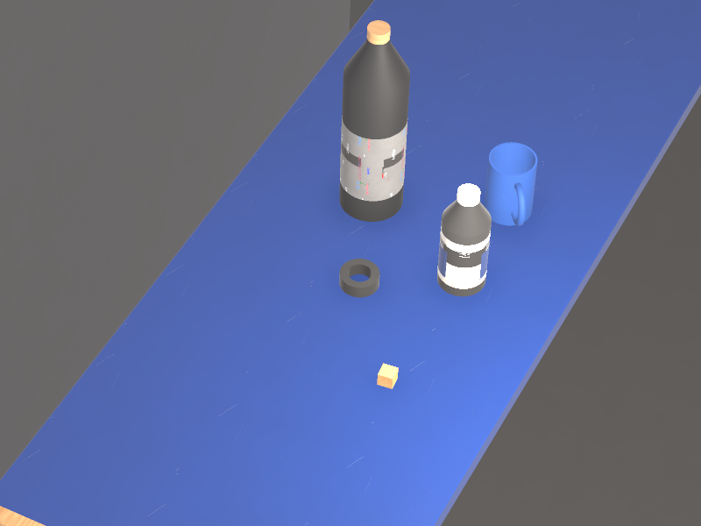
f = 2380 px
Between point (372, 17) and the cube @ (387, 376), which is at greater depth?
point (372, 17)
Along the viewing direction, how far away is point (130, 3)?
351 centimeters
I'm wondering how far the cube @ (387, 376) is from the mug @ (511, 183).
35 centimeters
